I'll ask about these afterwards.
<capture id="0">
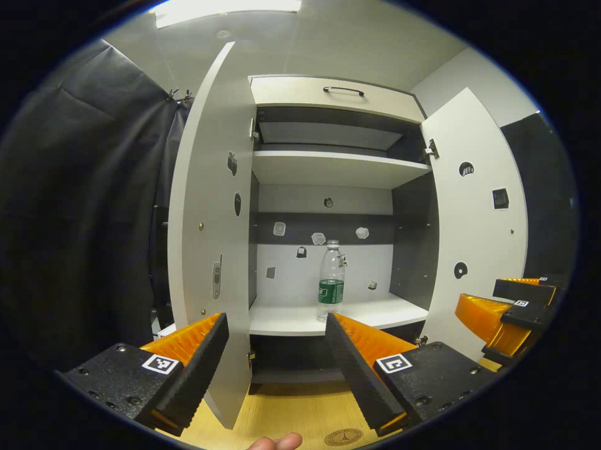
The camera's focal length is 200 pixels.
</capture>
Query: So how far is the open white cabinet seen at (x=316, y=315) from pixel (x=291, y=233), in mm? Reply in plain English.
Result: They're about 311 mm apart.
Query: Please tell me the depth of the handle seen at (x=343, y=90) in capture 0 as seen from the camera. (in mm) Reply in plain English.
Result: Somewhere near 436 mm.
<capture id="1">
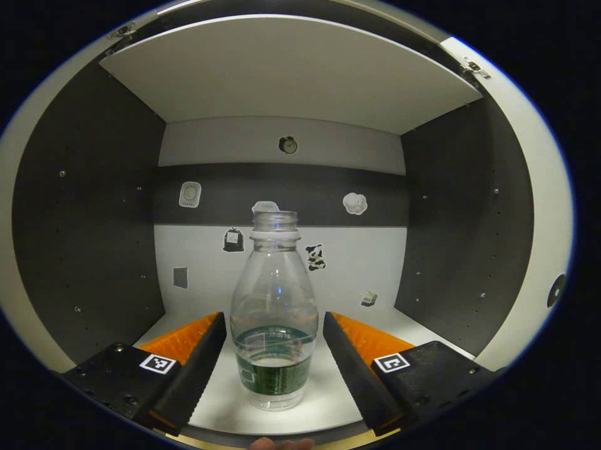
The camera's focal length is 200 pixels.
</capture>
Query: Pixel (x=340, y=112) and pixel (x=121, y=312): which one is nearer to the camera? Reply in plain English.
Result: Pixel (x=121, y=312), I think.
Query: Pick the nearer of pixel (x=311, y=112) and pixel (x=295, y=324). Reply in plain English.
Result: Pixel (x=295, y=324) is the nearer one.
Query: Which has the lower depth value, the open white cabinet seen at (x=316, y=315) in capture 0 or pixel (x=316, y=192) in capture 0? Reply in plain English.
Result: Should be the open white cabinet seen at (x=316, y=315) in capture 0.
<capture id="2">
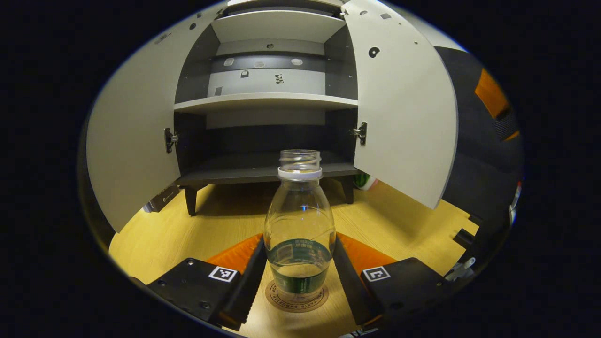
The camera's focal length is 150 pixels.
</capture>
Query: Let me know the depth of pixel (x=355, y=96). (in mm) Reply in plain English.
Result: About 352 mm from the camera.
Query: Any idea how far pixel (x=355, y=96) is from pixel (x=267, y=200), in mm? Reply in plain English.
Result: Around 437 mm, point to point.
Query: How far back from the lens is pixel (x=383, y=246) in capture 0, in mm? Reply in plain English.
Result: It's roughly 685 mm from the lens.
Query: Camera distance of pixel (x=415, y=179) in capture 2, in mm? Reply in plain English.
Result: Pixel (x=415, y=179) in capture 2 sits about 203 mm away.
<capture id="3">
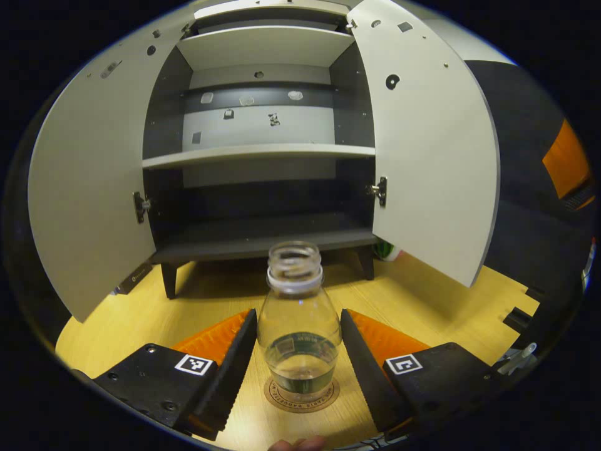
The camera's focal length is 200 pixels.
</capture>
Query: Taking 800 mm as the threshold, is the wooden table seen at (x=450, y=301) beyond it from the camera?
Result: no
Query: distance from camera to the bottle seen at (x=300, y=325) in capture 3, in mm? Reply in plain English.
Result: Close to 102 mm.
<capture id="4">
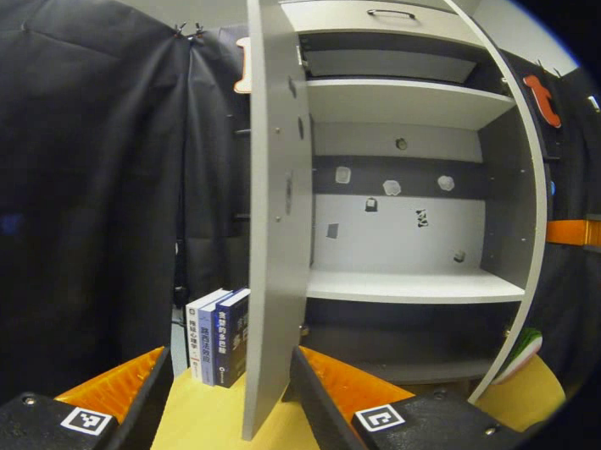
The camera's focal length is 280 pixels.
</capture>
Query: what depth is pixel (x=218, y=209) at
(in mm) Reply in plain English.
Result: 814 mm, roughly.
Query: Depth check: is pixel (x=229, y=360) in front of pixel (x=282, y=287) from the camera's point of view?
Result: no
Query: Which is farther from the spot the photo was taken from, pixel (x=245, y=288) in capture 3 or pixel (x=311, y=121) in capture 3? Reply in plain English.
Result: I think pixel (x=311, y=121) in capture 3.
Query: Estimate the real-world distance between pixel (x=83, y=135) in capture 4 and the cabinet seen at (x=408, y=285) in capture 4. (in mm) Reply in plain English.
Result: ~815 mm
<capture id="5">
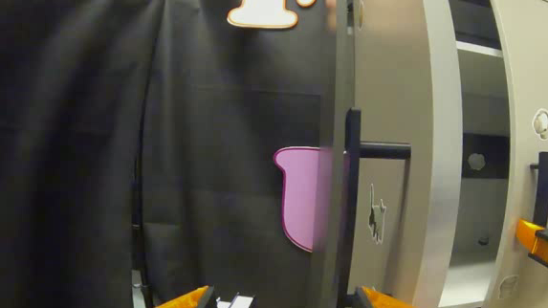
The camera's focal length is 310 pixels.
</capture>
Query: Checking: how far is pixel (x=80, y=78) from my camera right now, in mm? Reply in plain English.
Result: Depth: 468 mm.
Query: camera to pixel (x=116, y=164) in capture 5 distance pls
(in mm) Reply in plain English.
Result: Roughly 572 mm.
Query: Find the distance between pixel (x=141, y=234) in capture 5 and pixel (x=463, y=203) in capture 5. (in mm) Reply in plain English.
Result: About 761 mm.
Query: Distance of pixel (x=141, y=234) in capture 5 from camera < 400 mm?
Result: no
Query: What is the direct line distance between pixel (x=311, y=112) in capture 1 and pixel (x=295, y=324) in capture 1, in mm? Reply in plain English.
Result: 355 mm
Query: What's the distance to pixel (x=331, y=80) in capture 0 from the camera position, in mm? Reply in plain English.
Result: That's 439 mm.
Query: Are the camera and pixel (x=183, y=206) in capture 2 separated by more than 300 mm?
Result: yes
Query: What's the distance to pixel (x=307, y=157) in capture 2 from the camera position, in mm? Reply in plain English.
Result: Approximately 100 mm.
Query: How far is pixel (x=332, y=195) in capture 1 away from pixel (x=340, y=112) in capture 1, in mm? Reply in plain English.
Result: Straight line: 173 mm.
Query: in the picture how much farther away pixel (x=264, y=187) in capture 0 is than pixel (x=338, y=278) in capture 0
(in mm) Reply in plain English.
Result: Pixel (x=264, y=187) in capture 0 sits 216 mm further back.
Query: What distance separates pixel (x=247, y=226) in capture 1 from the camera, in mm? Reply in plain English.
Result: Looks like 315 mm.
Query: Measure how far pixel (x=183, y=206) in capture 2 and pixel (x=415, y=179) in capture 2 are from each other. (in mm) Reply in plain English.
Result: Straight line: 610 mm.
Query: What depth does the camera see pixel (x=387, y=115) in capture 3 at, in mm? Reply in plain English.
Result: Roughly 293 mm.
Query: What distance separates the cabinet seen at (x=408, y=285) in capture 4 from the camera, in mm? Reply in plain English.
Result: About 530 mm.
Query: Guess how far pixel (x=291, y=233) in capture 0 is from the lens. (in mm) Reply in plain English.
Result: Close to 658 mm.
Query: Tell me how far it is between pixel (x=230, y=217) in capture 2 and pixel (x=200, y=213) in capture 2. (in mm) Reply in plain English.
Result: ~102 mm
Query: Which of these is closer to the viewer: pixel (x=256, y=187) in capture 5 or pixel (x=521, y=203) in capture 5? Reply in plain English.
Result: Closer: pixel (x=521, y=203) in capture 5
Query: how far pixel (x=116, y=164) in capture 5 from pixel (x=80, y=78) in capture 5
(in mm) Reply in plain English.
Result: Somewhere around 210 mm.
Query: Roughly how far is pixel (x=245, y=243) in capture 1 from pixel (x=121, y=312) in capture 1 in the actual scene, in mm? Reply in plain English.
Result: Best guess: 237 mm.
